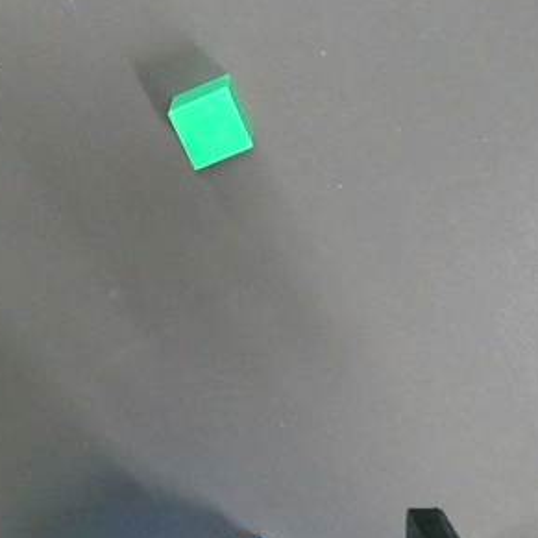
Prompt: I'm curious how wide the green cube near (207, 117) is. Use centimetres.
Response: 3.7 centimetres

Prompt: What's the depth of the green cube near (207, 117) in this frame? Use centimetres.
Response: 38.0 centimetres

